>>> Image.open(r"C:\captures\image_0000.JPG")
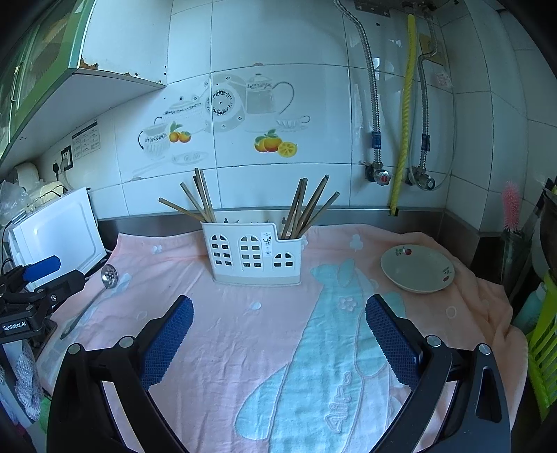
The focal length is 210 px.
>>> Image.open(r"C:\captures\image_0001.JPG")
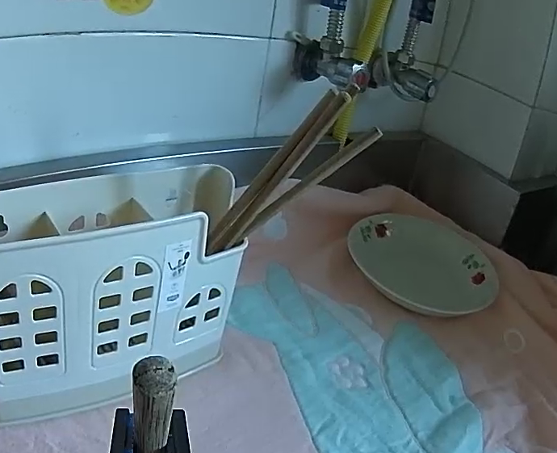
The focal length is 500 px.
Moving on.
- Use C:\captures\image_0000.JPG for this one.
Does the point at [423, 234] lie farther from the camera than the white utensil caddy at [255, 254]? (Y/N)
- Y
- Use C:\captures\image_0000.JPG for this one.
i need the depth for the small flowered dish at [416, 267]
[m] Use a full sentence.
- The depth of the small flowered dish at [416, 267] is 0.429 m.
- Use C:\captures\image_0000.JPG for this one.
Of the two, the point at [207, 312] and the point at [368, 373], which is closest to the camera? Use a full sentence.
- Between the point at [368, 373] and the point at [207, 312], the nearer to the camera turns out to be the point at [368, 373].
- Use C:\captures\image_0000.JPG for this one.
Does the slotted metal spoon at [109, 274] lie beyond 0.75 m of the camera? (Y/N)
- N
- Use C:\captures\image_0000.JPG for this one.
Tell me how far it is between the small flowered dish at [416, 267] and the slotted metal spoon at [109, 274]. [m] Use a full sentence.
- Going straight from the small flowered dish at [416, 267] to the slotted metal spoon at [109, 274] covers 0.766 m.
